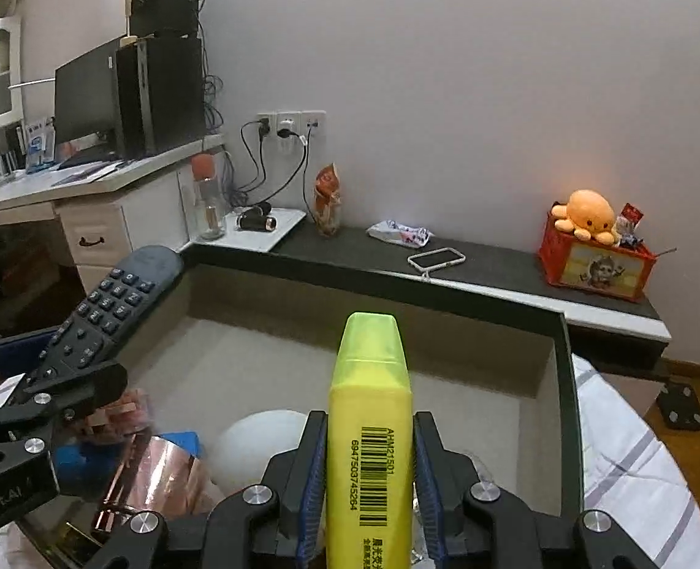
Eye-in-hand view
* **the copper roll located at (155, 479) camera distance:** 12.5 centimeters
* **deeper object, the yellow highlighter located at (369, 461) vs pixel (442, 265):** pixel (442, 265)
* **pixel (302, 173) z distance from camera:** 120.7 centimeters
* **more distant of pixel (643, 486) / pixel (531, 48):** pixel (531, 48)
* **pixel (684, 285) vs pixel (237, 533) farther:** pixel (684, 285)
